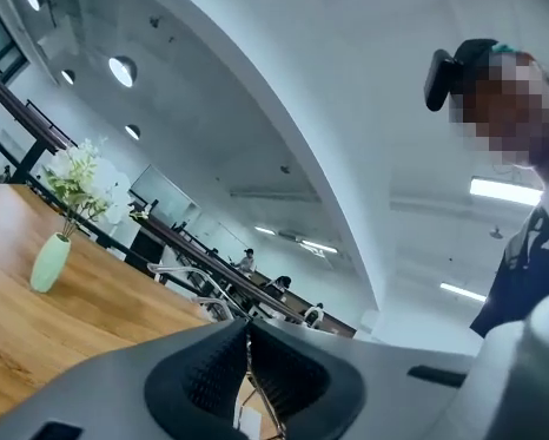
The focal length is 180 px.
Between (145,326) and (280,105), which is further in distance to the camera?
(280,105)

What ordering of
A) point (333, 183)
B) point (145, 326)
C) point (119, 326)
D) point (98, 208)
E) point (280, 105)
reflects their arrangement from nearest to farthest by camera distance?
point (98, 208) < point (119, 326) < point (145, 326) < point (280, 105) < point (333, 183)

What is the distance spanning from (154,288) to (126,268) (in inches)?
5.71

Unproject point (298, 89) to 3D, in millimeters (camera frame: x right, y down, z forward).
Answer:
(221, -1058, 1297)

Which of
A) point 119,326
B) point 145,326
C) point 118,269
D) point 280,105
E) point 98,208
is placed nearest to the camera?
point 98,208

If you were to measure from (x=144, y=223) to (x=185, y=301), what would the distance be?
44.8 centimetres

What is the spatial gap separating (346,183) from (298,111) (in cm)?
95.8

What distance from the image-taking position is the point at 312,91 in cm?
141.1

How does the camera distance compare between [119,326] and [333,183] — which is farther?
[333,183]

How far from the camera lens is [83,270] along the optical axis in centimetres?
31.7

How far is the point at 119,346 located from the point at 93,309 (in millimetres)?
111

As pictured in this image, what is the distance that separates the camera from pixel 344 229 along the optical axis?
2.17 metres

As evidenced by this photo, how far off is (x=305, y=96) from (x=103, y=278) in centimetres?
174.6

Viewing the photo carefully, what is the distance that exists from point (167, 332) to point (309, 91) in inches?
72.78

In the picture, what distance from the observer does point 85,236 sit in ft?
1.55

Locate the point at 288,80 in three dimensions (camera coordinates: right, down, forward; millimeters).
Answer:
(134, -1076, 1216)

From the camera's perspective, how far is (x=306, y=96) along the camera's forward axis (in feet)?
4.48

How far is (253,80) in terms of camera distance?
1.12 metres

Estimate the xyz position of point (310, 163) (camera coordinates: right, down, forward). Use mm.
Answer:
(326, -506, 1582)

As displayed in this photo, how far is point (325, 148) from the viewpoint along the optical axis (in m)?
1.59

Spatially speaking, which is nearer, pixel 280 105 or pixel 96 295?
pixel 96 295

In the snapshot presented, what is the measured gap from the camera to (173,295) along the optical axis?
68.5cm

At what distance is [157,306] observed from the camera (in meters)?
0.49
